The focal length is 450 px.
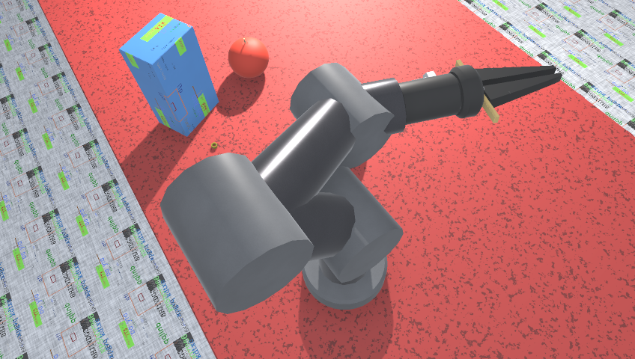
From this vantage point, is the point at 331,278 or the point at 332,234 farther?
the point at 331,278

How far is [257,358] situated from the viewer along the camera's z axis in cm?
58.1

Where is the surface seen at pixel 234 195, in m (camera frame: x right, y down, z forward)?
(-0.063, 0.012, 0.340)

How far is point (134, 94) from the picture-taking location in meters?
0.826

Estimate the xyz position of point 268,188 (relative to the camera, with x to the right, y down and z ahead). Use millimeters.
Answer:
(-40, 7, 368)

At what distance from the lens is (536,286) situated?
0.613 meters

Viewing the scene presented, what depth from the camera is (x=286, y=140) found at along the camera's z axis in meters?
0.429

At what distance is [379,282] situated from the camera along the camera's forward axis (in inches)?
23.23

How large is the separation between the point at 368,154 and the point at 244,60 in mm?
342

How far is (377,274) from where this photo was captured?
595 mm

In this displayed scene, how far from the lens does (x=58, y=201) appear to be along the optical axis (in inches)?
57.52

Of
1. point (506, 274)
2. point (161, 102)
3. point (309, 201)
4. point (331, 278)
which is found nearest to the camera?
point (309, 201)

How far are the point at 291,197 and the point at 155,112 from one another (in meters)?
0.471

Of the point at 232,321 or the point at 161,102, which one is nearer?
the point at 232,321

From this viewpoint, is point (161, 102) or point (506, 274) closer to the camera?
point (506, 274)

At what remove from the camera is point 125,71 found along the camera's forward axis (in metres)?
0.858

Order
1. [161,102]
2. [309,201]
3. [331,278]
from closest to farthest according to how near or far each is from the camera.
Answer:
1. [309,201]
2. [331,278]
3. [161,102]

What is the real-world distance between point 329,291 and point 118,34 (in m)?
0.689

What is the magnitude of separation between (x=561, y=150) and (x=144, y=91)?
0.676 m

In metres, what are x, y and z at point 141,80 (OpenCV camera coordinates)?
(-0.268, -0.151, 0.686)

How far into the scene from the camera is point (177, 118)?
727 millimetres

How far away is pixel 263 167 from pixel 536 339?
43.6 centimetres

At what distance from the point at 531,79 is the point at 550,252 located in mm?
250
